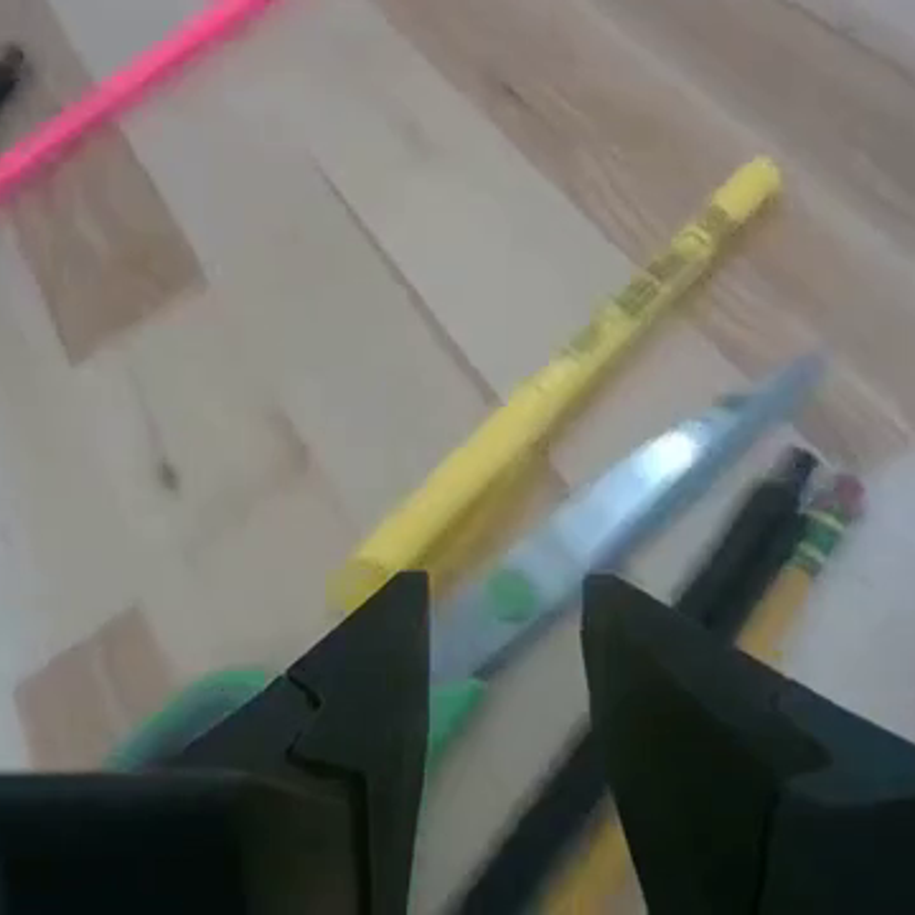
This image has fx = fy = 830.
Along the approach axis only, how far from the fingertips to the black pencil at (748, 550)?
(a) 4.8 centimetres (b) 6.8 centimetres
a

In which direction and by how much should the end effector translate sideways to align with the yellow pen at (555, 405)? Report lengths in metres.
0.017 metres right

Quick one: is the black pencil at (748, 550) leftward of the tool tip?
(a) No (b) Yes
a

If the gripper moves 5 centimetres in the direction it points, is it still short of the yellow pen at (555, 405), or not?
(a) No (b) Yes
b

